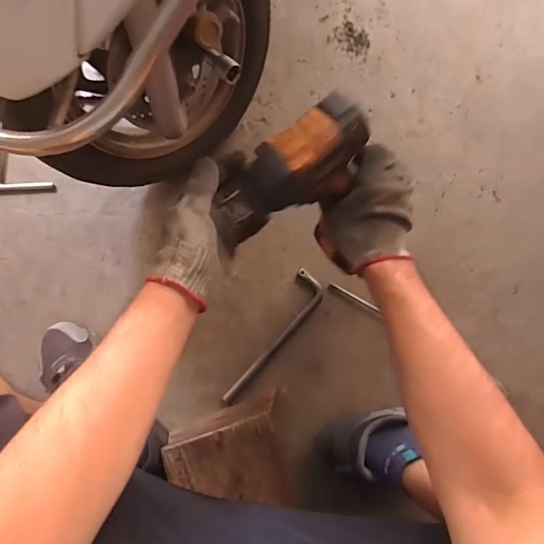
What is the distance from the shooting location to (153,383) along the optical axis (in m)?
0.340

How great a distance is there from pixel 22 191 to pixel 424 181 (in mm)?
706

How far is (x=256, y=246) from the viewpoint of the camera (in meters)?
0.705

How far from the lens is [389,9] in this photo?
779 mm

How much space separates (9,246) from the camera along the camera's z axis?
0.734 m

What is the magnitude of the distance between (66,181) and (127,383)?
54.5 cm

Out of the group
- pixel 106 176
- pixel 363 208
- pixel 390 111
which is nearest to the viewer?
pixel 363 208

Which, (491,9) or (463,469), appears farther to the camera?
(491,9)

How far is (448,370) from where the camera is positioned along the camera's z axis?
355mm

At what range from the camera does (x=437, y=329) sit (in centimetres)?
38.6

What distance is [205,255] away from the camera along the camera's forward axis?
1.237ft

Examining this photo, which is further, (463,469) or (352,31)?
(352,31)

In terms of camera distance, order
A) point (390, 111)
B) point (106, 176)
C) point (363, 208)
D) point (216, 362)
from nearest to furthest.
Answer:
point (363, 208) → point (106, 176) → point (216, 362) → point (390, 111)

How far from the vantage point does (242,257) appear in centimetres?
70.7

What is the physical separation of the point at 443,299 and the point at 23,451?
2.111 feet

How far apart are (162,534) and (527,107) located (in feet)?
2.719

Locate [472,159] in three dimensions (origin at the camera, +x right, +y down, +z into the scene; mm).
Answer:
(350, -197, 734)

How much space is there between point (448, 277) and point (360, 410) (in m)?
0.274

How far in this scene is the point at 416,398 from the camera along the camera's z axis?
0.372 m

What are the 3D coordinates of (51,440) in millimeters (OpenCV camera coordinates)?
(-148, 114, 283)

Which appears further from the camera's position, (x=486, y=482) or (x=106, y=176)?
(x=106, y=176)

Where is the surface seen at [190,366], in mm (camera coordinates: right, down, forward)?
(-130, 151, 674)

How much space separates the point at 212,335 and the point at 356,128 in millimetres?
414
